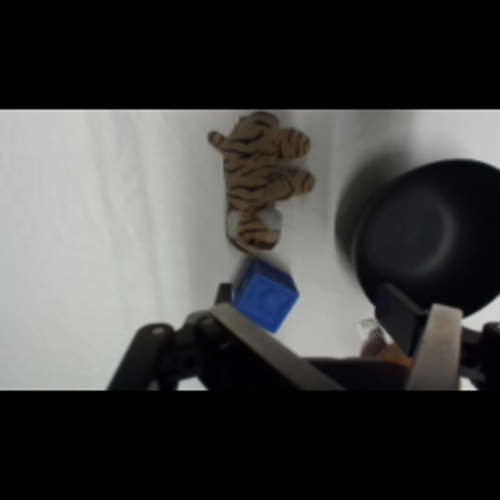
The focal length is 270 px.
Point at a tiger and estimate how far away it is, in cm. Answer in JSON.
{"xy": [260, 179], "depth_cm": 24.7}
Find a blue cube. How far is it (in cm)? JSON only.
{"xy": [266, 295], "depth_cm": 28.8}
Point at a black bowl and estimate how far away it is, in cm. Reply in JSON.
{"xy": [436, 239], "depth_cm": 32.7}
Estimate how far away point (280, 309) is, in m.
0.294
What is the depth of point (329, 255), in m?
0.333
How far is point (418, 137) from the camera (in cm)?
29.9
